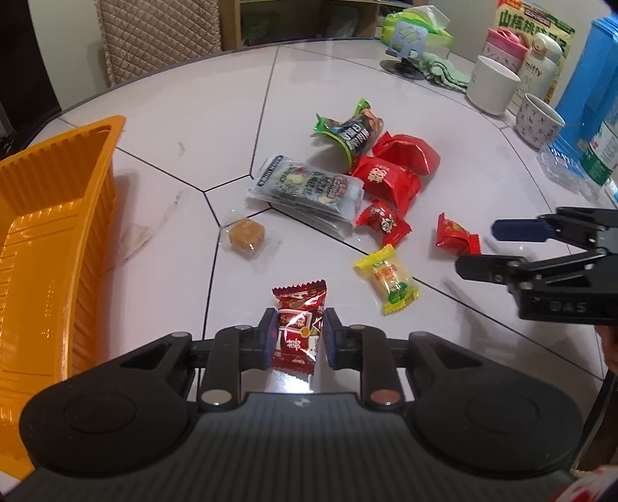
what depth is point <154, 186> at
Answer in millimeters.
~238 mm.

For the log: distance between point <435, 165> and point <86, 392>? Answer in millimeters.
~302 mm.

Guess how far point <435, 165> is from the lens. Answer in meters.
~0.258 m.

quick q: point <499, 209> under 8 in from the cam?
Nope.

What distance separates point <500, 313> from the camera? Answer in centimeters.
~19.6 cm.

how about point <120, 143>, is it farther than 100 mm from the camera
Yep.

